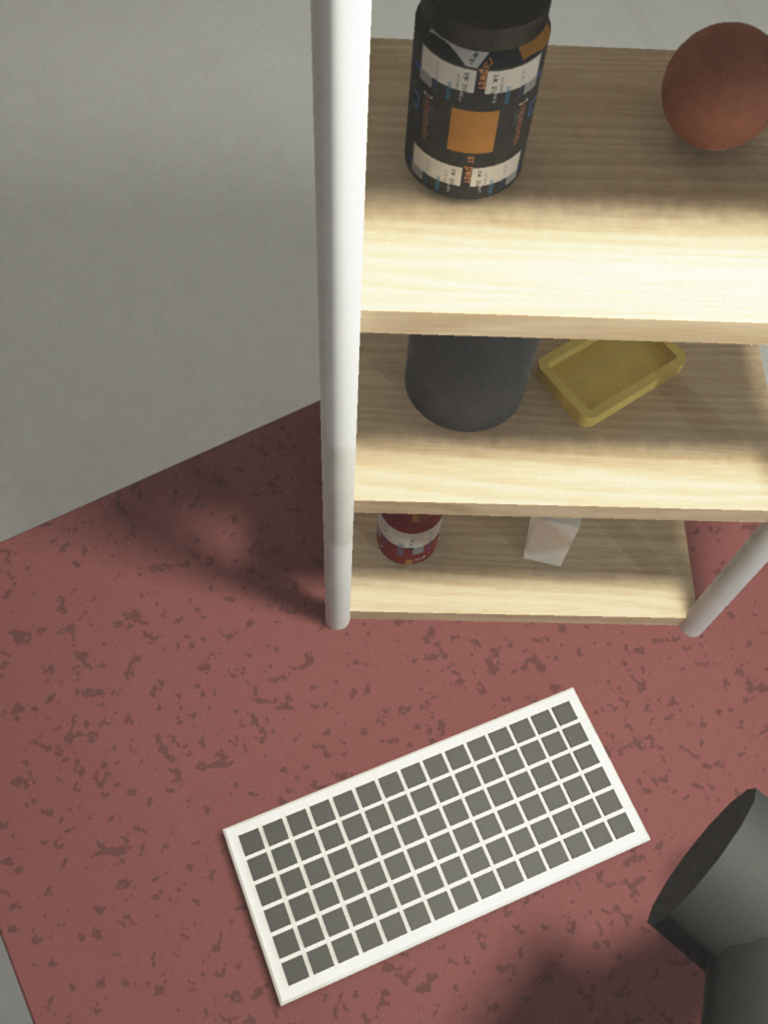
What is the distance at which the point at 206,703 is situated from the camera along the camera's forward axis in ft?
2.693

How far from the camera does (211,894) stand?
2.474ft

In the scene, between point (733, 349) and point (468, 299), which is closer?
point (468, 299)

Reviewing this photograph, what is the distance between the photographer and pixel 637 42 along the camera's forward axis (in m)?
2.319

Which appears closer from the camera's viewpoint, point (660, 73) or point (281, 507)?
point (660, 73)

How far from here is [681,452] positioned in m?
0.696

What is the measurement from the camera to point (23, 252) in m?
1.960

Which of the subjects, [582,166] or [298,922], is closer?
[582,166]

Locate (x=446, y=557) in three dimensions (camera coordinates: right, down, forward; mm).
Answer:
(54, 39, 871)

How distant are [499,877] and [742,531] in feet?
1.264

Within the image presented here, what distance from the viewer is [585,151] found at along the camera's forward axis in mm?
548

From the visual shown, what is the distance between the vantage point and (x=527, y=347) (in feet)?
2.060

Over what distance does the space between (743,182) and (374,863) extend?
1.732ft

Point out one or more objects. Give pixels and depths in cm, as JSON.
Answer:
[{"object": "keyboard", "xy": [429, 842], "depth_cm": 76.5}, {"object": "ball", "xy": [718, 86], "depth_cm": 50.3}]

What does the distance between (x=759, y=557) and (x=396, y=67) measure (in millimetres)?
415

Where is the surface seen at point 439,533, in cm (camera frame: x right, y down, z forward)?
(4.9, 1.9, 88.1)

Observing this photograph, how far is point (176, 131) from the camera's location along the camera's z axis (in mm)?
2127

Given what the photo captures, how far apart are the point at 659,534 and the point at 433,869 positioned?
0.350 metres
